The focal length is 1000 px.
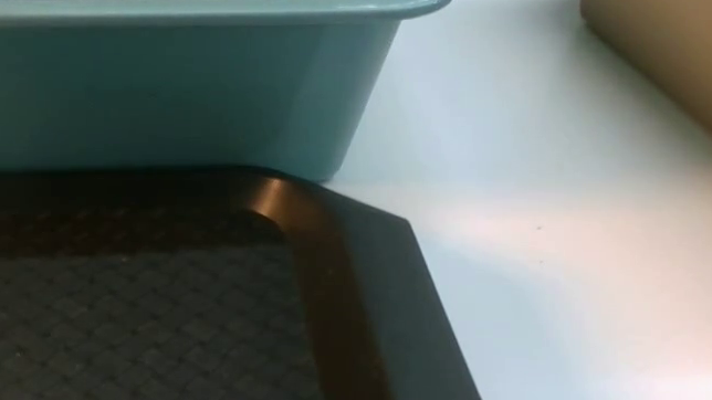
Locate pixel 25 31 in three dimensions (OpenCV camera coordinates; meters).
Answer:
(-0.116, -0.060, 0.351)

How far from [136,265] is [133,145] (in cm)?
6.1

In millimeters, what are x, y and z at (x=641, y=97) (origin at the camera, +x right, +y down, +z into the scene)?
(140, -50, 524)

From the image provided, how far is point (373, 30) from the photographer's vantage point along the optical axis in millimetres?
378

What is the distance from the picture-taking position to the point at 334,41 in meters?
0.378

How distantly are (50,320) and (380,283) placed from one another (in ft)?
0.378

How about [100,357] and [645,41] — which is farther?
[645,41]

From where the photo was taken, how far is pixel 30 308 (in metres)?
0.341

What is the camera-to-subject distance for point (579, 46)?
1.871 ft

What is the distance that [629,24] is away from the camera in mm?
542

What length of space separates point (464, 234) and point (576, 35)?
211mm

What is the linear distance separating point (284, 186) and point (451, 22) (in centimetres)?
22.3

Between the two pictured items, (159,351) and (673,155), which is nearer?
(159,351)

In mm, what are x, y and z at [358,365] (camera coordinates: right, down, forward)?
(1, 53, 321)

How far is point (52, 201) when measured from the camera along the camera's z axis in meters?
0.388

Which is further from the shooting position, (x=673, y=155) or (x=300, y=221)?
(x=673, y=155)

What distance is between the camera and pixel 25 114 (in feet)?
1.254

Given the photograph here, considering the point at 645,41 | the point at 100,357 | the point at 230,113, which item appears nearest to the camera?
the point at 100,357

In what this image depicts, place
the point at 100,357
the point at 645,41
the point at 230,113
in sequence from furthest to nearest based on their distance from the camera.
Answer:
the point at 645,41 → the point at 230,113 → the point at 100,357

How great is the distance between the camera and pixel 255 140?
1.356 ft

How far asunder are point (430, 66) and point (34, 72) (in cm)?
23.3

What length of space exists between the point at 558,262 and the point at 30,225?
207 mm

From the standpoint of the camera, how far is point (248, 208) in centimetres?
39.8
